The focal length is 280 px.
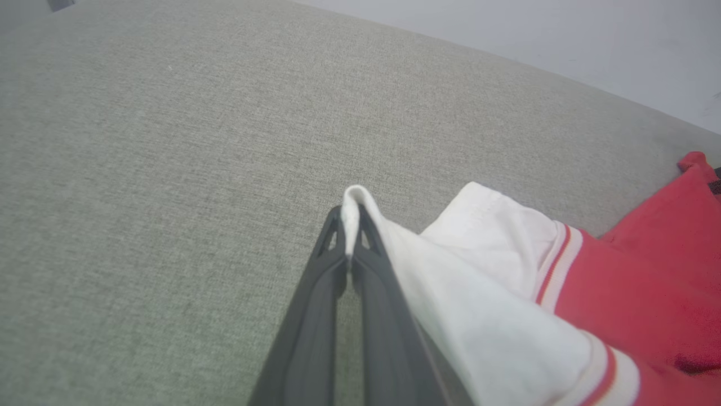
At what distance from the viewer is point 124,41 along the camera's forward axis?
0.220 m

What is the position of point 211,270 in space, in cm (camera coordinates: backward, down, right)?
(-12.4, 3.5, -6.8)

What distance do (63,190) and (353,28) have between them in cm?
30.0

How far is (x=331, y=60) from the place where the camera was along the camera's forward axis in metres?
0.250

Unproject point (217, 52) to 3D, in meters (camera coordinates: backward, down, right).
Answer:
(-0.226, -0.119, -0.120)

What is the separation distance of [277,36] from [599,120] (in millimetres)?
346

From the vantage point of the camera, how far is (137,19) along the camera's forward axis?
250mm

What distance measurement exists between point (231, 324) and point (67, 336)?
64mm

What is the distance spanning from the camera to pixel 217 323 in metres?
0.114

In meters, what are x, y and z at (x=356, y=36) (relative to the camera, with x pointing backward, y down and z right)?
(-0.297, -0.172, -0.004)

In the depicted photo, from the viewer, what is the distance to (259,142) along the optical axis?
170 millimetres

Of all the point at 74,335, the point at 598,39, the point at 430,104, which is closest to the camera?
the point at 74,335

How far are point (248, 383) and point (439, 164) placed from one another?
160 millimetres

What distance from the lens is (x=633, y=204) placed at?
0.669 feet

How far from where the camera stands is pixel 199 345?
0.109 metres

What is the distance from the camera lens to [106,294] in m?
0.111

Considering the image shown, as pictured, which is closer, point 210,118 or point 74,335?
point 74,335

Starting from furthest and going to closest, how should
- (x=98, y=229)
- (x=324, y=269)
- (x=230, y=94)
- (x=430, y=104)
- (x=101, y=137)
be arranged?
1. (x=430, y=104)
2. (x=230, y=94)
3. (x=101, y=137)
4. (x=98, y=229)
5. (x=324, y=269)

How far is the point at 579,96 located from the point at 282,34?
0.346 m

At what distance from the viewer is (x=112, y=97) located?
6.85 inches

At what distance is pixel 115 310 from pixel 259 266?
0.060 metres

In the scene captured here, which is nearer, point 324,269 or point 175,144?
point 324,269
